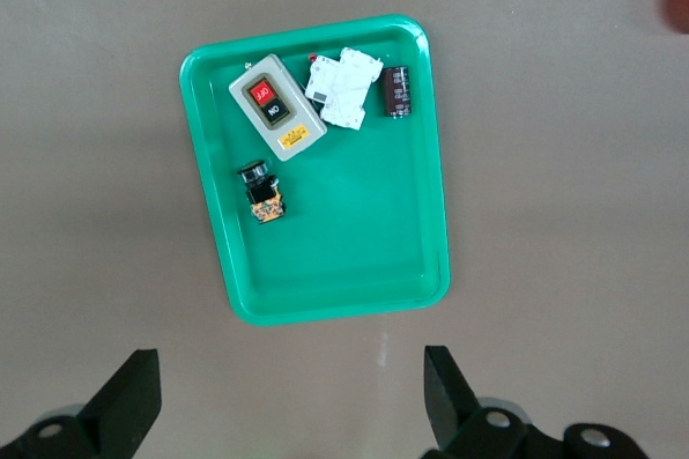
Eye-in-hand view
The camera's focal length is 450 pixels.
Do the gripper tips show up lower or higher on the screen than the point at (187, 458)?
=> The gripper tips are higher in the picture.
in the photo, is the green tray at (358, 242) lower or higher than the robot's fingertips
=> In the photo, the green tray at (358, 242) appears higher than the robot's fingertips.
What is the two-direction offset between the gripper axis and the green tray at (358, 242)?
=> It's 53 mm right and 37 mm down.
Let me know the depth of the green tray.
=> It's roughly 539 mm from the lens.
